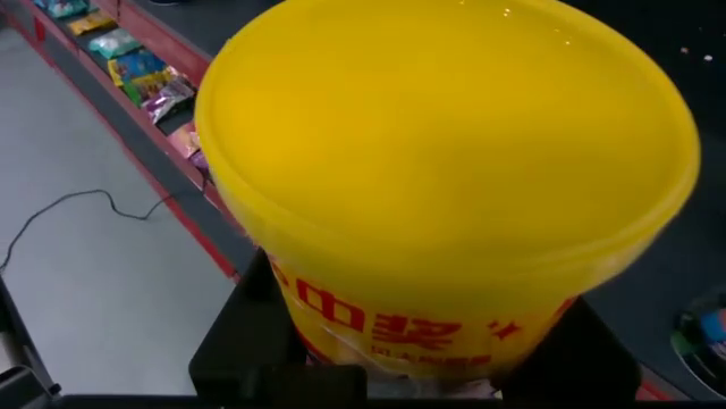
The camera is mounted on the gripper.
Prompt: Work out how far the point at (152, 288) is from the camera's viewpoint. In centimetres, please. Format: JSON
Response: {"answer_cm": 125.6}

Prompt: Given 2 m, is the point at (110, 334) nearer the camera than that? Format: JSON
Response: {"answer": true}

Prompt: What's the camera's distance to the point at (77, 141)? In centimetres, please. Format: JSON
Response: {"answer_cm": 164.7}

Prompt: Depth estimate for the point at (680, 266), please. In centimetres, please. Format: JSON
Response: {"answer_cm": 28.6}

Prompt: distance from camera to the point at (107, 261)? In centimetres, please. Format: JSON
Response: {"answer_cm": 132.4}

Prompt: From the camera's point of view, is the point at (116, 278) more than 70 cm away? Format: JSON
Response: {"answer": true}

